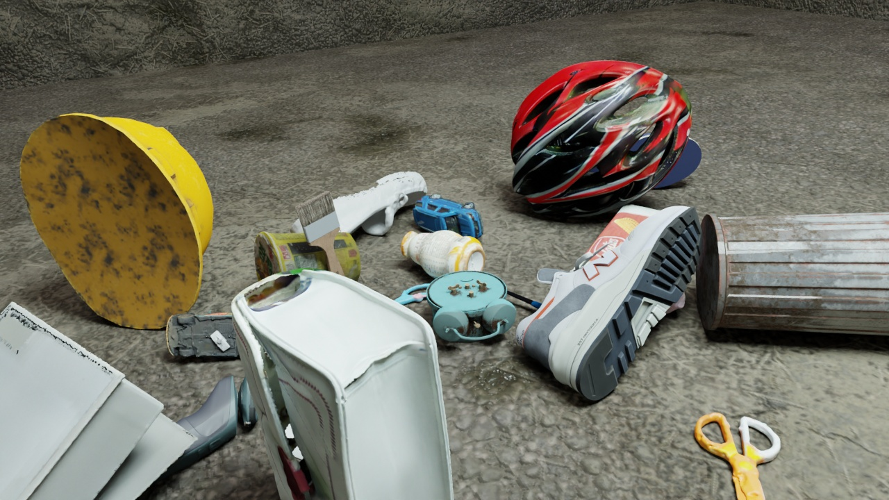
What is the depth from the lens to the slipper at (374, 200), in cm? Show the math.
Edges: (339, 225), (426, 186)
Actual span parallel to the image plane ≈ 13.9 cm
Span in the image = sqrt((426 - 339)^2 + (225 - 186)^2) = 95 px
Focal length ≈ 640 px
Distance = focal length * actual span / span in the image = 640 * 13.9 / 95 = 93.6 cm
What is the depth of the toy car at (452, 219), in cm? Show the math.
Edges: (412, 210), (481, 220)
Actual span parallel to the image plane ≈ 9.9 cm
Span in the image = sqrt((481 - 412)^2 + (220 - 210)^2) = 70 px
Distance = focal length * actual span / span in the image = 640 * 9.9 / 70 = 90.5 cm
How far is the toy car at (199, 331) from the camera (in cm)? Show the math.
Edges: (166, 336), (235, 336)
Actual span parallel to the image plane ≈ 7.6 cm
Span in the image = 235 - 166 = 69 px
Distance = focal length * actual span / span in the image = 640 * 7.6 / 69 = 70.5 cm
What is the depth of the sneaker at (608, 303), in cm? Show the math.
Edges: (693, 207), (554, 376)
Actual span parallel to the image plane ≈ 22.5 cm
Span in the image = sqrt((693 - 554)^2 + (376 - 207)^2) = 219 px
Distance = focal length * actual span / span in the image = 640 * 22.5 / 219 = 65.8 cm
